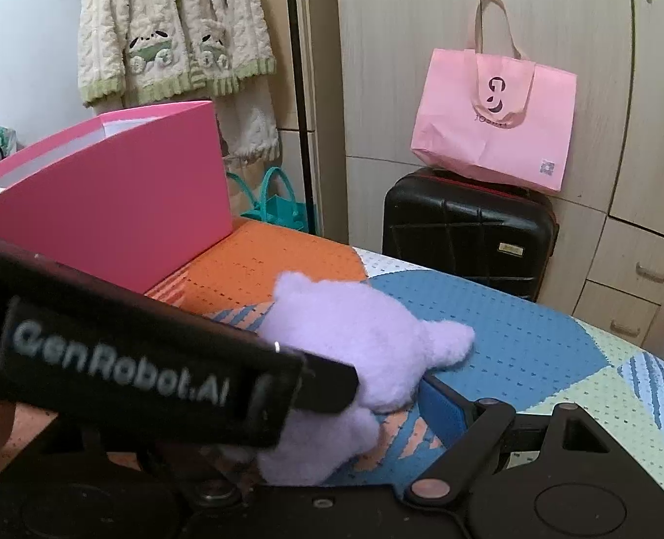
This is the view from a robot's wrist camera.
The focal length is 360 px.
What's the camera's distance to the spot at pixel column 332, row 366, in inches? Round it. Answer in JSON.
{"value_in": 4}
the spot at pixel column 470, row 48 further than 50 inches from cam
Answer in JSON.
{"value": false}
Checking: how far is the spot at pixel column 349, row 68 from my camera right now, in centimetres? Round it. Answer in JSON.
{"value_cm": 83}
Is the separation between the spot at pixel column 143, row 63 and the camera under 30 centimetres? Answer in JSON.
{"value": false}
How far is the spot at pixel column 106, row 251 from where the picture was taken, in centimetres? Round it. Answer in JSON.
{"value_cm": 20}
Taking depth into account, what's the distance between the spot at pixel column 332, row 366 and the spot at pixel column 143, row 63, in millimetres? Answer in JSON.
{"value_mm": 957}
